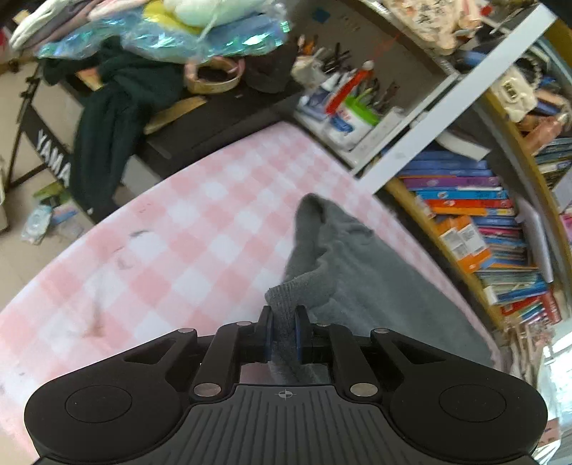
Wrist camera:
Distance of the surface at (417, 264) from the lens, in cm?
=> Along the camera's viewing axis, the surface at (417, 264) is 46.6 cm out.
Determine whether the surface at (328, 56) or the surface at (234, 174) is closer to the camera.
=> Looking at the surface at (328, 56) and the surface at (234, 174), the camera sits closer to the surface at (234, 174).
Which sits further from the lens, the surface at (227, 141) or the pink check mat seen at (161, 229)?
=> Of the pink check mat seen at (161, 229) and the surface at (227, 141), the one farther from the camera is the surface at (227, 141).
How much is the distance from the surface at (328, 56) to the pink check mat seen at (161, 229), in cm?
=> The surface at (328, 56) and the pink check mat seen at (161, 229) are 58.2 cm apart.
Quick one: depth of the surface at (216, 326), in cm?
=> From the look of it, the surface at (216, 326) is 19.4 cm from the camera.
The surface at (110, 106) is how far from the camera, in cm?
=> The surface at (110, 106) appears at a camera distance of 22.9 cm.
What depth does the camera see the surface at (186, 240) at, in cm?
=> The surface at (186, 240) is at a depth of 22.3 cm.
